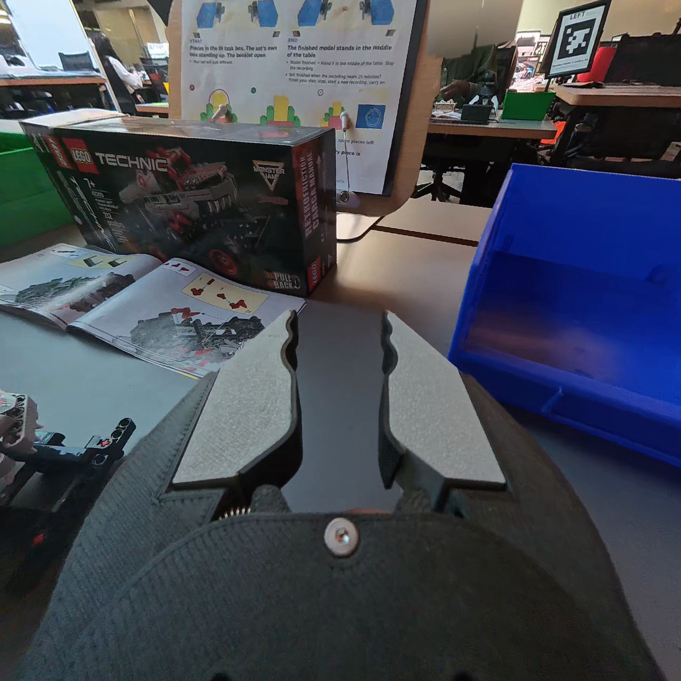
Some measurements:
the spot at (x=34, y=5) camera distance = 103.9 inches
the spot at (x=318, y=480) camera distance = 6.9 inches
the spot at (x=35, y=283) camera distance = 12.6 inches
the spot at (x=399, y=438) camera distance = 2.8 inches
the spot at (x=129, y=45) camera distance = 186.1 inches
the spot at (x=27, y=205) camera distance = 15.9 inches
